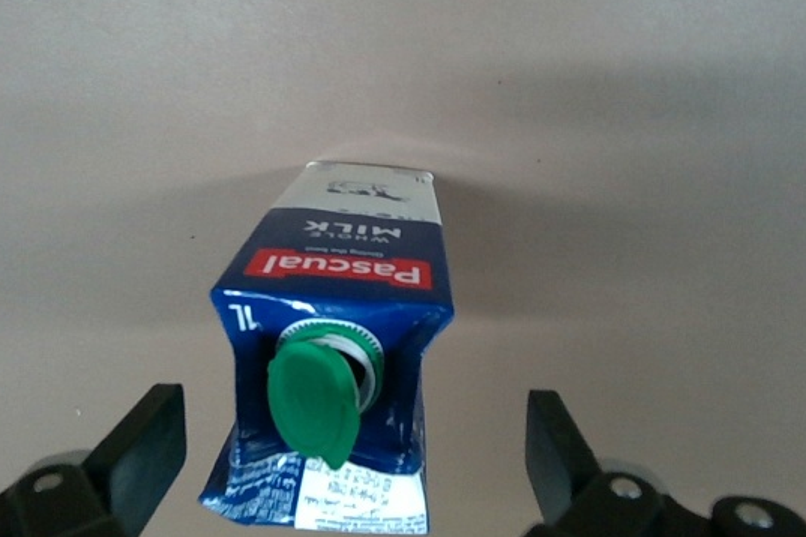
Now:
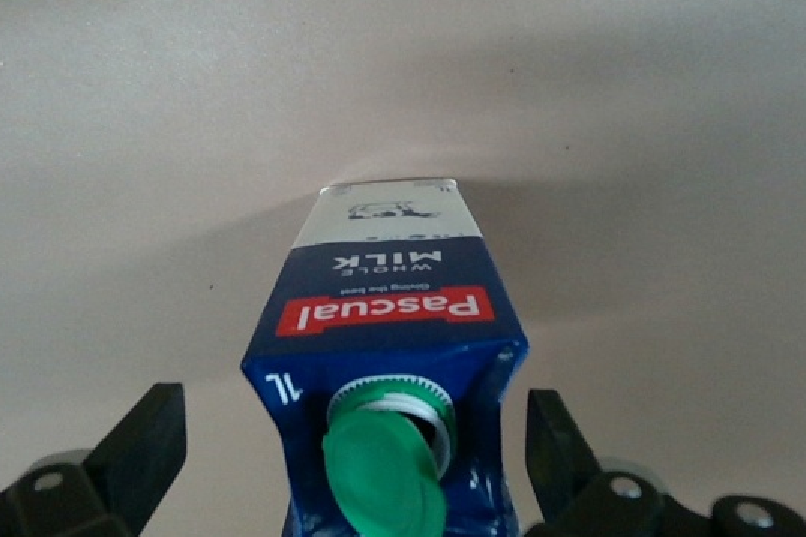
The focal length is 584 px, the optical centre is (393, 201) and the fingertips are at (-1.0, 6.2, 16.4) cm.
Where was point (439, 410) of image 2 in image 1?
[370, 355]
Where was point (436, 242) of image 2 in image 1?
[398, 222]
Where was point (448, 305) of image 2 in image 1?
[394, 272]
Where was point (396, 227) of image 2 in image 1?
[367, 204]
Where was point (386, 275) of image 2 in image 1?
[348, 241]
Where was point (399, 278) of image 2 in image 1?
[359, 245]
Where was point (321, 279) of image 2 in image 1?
[291, 236]
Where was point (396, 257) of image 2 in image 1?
[361, 228]
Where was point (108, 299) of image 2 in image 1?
[96, 233]
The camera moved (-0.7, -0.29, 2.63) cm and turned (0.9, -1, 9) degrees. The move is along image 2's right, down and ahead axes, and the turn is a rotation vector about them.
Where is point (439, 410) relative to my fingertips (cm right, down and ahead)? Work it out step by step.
Same point in image 1: (370, 355)
Lens distortion: small
With the camera's turn undone = (370, 355) rotated by (-0.9, 1, -9) degrees = (405, 366)
Parallax in y = 366 - 410 = -44 px
Pixels from centre = 366 - 201 = 165 px
Depth = (focal length · move down - pixels from centre · move ahead) / parallax = (584 · (-0.29) - 165 · 2.63) / (-44) = (-169.36 - 433.95) / (-44) = -603.31 / (-44) = 13.7 cm
Right of the camera = (x - centre x) · depth / focal length = (439 - 393) · 13.7 / 584 = 1.1 cm
Down from the camera = (y - centre y) · depth / focal length = (410 - 201) · 13.7 / 584 = 4.9 cm
Offset = (right, down, depth) - fingertips = (1.1, 4.9, 13.7) - (-1.0, 6.2, 16.4) = (2.1, -1.3, -2.7) cm
Between the fingers? maybe
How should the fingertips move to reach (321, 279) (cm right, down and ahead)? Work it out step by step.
Same point in image 1: (291, 236)
Lens distortion: small
With the camera's turn undone = (291, 236) rotated by (-0.9, 1, -9) degrees = (309, 260)
Parallax in y = 260 - 279 = -19 px
Pixels from centre = 260 - 201 = 59 px
Depth = (focal length · move down - pixels from centre · move ahead) / parallax = (584 · (-0.29) - 59 · 2.63) / (-19) = (-169.36 - 155.17) / (-19) = -324.53 / (-19) = 17.1 cm
Right of the camera = (x - centre x) · depth / focal length = (321 - 393) · 17.1 / 584 = -2.1 cm
Down from the camera = (y - centre y) · depth / focal length = (279 - 201) · 17.1 / 584 = 2.3 cm
Offset = (right, down, depth) - fingertips = (-2.1, 2.3, 17.1) - (-1.0, 6.2, 16.4) = (-1.1, -3.9, 0.7) cm
Between the fingers? no
